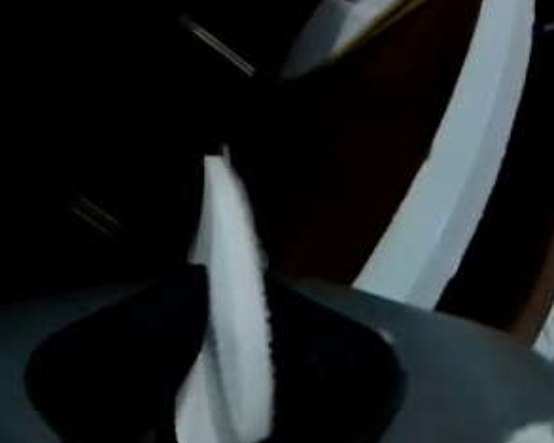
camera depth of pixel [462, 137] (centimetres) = 12.3
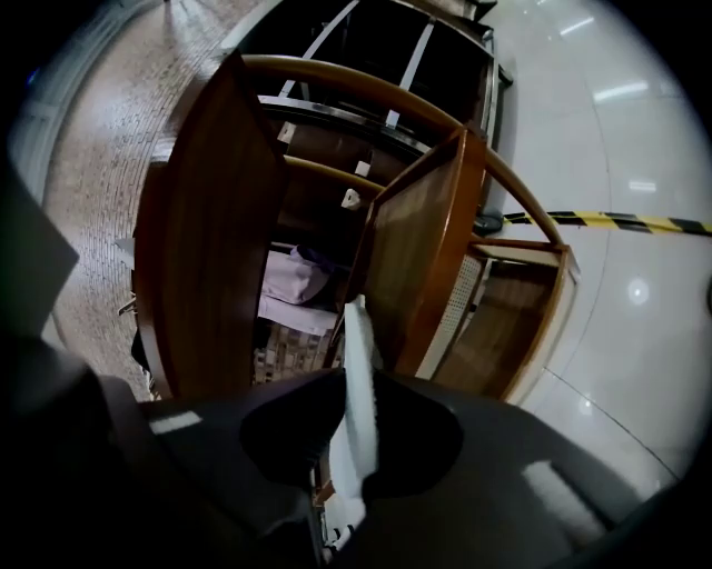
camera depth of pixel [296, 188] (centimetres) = 37.4
